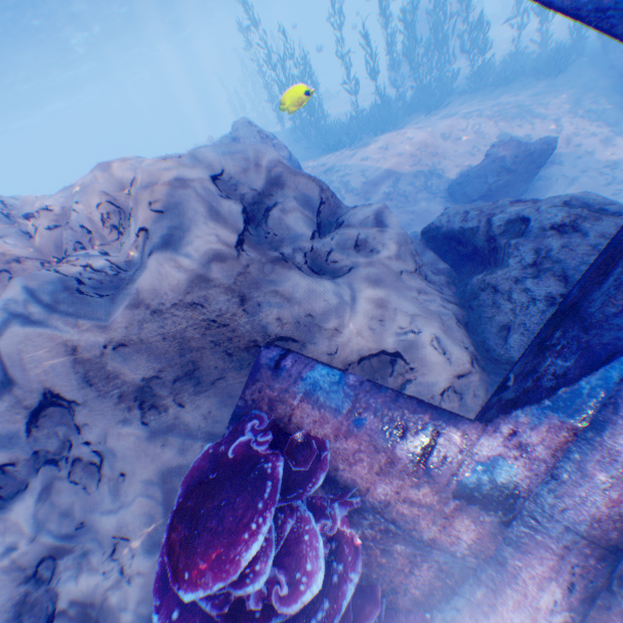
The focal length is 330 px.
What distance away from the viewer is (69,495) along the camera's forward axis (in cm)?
357

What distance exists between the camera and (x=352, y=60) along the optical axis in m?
73.3

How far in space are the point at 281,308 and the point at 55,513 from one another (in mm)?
3317

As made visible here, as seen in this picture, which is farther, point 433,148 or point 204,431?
point 433,148

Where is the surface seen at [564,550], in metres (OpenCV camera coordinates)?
(1.58, 1.49, 2.03)

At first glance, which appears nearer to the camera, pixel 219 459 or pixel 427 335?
pixel 219 459

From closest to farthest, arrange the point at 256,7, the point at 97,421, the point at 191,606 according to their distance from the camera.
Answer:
1. the point at 191,606
2. the point at 97,421
3. the point at 256,7

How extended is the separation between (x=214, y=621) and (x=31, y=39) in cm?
3636

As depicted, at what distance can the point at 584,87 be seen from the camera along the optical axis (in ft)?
41.4

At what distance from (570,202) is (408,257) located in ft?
7.24

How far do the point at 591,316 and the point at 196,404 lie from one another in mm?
4083

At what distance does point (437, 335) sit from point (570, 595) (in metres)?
2.39

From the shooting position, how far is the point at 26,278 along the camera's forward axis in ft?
12.4

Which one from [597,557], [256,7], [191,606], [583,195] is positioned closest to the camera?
[597,557]

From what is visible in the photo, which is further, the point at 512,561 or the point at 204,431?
the point at 204,431

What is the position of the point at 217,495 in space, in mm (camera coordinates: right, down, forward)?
(-679, 1333, 2352)

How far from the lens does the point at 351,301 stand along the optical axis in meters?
4.07

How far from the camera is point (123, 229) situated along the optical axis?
17.3ft

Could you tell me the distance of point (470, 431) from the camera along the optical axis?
234cm

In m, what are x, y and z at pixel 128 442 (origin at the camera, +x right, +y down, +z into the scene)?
(-2.01, 1.44, 3.58)

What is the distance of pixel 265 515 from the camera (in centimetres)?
209

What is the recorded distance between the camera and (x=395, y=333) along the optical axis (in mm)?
3892

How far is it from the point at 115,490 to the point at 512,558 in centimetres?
373
